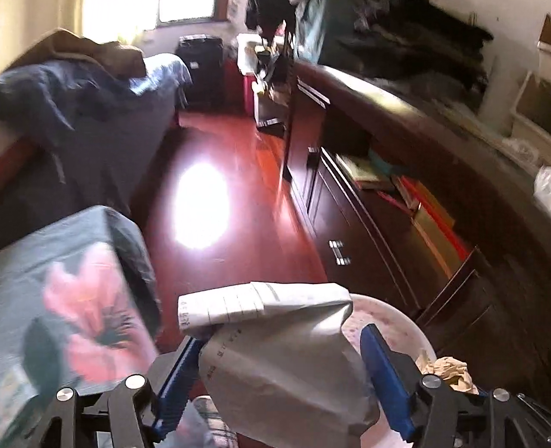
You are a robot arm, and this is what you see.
(1) How far does the camera sit from the spot at pixel (315,100)?
A. 32.6 in B. 18.4 in C. 102.4 in D. 57.7 in
Solution: A. 32.6 in
(2) How far does the camera sit from the spot at pixel (191,132)?
A. 41.8 in B. 24.2 in C. 72.0 in
Solution: C. 72.0 in
(3) How far does the camera sit from the spot at pixel (256,219)?
A. 43.7 in B. 21.6 in
Solution: A. 43.7 in
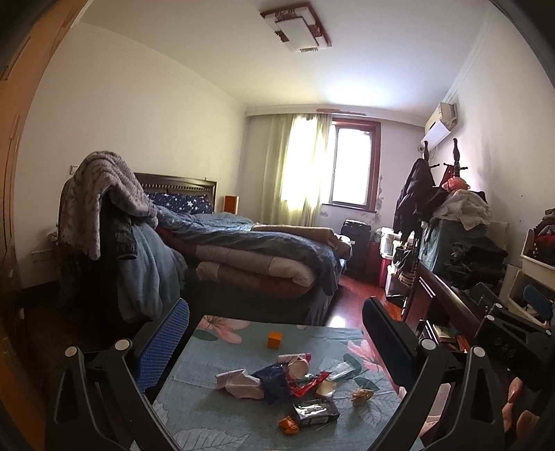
(4) How far does the camera sit from the spot at pixel (172,395)?
A. 12.4 in B. 4.5 in C. 7.4 in
Solution: A. 12.4 in
(5) How far does the camera sit from the spot at pixel (182,213)?
A. 85.0 in B. 47.4 in
Solution: A. 85.0 in
(6) How far does the camera sit from the spot at pixel (177,235)?
A. 118.8 in B. 71.7 in C. 197.0 in D. 43.2 in
Solution: D. 43.2 in
